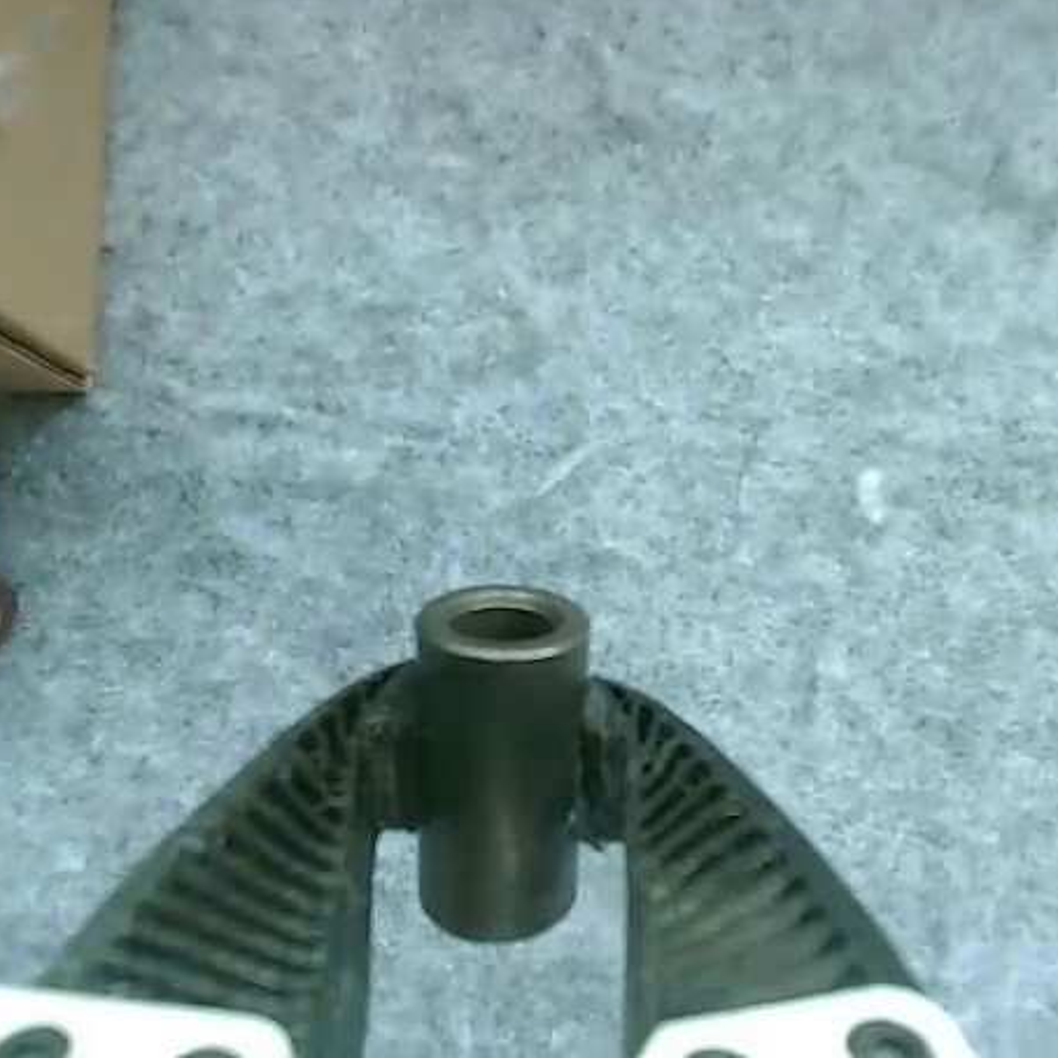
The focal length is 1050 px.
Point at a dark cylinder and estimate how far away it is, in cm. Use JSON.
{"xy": [504, 651], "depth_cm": 10.0}
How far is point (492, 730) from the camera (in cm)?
10.2
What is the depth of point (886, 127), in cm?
19.1
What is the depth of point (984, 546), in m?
0.181
